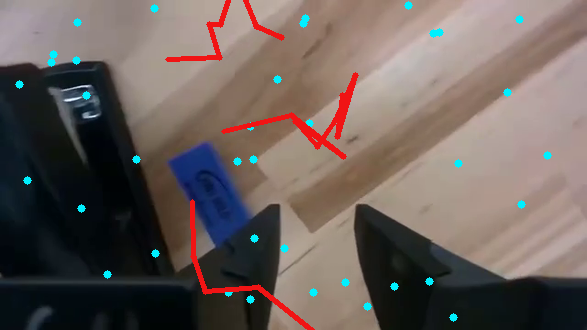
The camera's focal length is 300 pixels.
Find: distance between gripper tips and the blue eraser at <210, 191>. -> 5.5 cm
